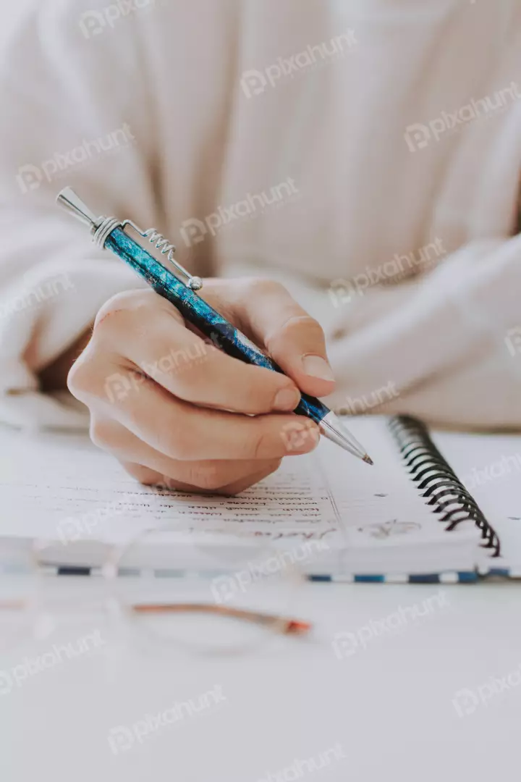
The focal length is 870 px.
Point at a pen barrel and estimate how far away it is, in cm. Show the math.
Location: (202, 313)
Edge pixels: (109, 235), (323, 417)
Span in the image = sqrt((323 - 109)**2 + (417 - 235)**2) = 281 px
Physical span ~ 9.0 cm
Depth = focal length * physical span / span in the image = 870 * 9.0 / 281 = 27.9 cm
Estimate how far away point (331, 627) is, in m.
0.233
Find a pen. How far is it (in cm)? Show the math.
Location: (195, 305)
Edge pixels: (61, 190), (371, 462)
Span in the image = sqrt((371 - 61)**2 + (462 - 190)**2) = 412 px
Physical span ~ 13.2 cm
Depth = focal length * physical span / span in the image = 870 * 13.2 / 412 = 27.9 cm
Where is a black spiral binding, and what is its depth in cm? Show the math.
Location: (438, 479)
Edge pixels: (393, 417), (496, 556)
Span in the image = sqrt((496 - 393)**2 + (556 - 417)**2) = 173 px
Physical span ~ 5.8 cm
Depth = focal length * physical span / span in the image = 870 * 5.8 / 173 = 29.2 cm
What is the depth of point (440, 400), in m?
0.373
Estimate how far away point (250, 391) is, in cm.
26.1
